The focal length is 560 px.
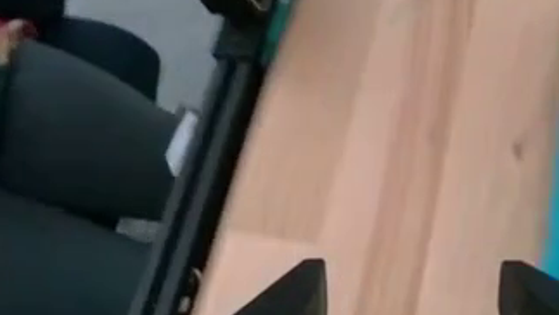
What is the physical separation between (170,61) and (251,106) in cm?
112.9

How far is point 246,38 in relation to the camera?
0.288 metres

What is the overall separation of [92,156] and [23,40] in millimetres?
150

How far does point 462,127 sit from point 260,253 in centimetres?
10.3

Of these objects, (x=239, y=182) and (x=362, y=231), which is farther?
(x=239, y=182)

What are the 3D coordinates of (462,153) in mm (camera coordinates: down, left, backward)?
(-2, -77, -228)

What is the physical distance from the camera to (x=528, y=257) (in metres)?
0.202

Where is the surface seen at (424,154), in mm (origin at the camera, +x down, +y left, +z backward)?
(-1, -62, -235)

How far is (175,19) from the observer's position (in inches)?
55.97

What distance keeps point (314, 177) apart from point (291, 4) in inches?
3.88

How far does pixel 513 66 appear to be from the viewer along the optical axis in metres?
0.234

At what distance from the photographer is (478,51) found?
0.244 meters

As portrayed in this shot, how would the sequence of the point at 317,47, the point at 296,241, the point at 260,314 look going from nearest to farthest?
1. the point at 260,314
2. the point at 296,241
3. the point at 317,47

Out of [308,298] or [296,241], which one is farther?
[296,241]

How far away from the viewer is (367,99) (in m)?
0.256

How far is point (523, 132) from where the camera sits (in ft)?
0.726

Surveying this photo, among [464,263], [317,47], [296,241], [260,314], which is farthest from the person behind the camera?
[317,47]

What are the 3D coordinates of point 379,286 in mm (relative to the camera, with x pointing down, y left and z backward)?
(52, -40, -221)

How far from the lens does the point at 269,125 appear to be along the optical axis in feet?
0.892

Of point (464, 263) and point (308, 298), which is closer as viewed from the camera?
point (308, 298)

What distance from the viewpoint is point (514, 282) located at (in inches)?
3.57

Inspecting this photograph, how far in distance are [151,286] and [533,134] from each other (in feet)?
0.585

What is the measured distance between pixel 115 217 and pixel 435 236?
0.539 meters
